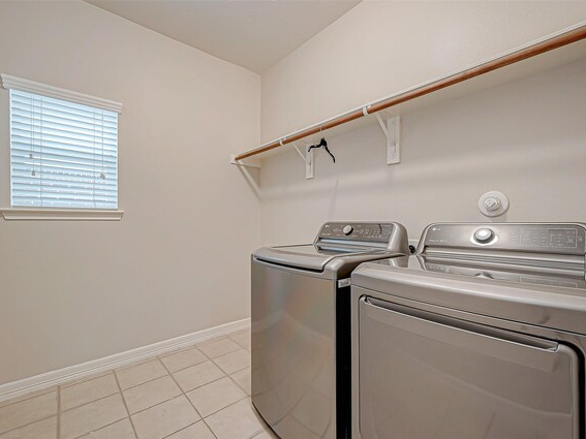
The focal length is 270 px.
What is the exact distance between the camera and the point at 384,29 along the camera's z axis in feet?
5.59

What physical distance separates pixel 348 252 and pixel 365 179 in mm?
706

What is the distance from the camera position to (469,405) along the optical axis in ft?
2.26

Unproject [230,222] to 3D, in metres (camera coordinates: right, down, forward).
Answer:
(-0.59, 0.03, 2.61)

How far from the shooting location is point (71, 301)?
6.00ft

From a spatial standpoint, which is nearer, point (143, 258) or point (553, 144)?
point (553, 144)

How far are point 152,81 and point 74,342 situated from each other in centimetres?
198

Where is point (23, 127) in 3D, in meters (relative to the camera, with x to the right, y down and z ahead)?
(-1.65, -0.56, 1.67)

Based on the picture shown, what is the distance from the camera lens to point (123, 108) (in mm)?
2022

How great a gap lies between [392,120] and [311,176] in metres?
0.77

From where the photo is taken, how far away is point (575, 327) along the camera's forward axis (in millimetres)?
552

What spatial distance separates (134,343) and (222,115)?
2045mm

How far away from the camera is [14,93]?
5.40 ft

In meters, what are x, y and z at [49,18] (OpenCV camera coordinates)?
(-1.55, -1.28, 1.74)

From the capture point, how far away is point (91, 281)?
1899 mm

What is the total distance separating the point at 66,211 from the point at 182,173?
0.82m

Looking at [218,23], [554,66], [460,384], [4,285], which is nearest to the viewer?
[460,384]

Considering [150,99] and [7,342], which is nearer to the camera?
[7,342]

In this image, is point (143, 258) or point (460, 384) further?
point (143, 258)

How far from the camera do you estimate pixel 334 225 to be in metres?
1.80

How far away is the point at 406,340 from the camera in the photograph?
82 cm

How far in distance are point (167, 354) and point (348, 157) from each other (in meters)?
2.06

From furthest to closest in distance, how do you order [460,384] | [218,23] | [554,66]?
1. [218,23]
2. [554,66]
3. [460,384]
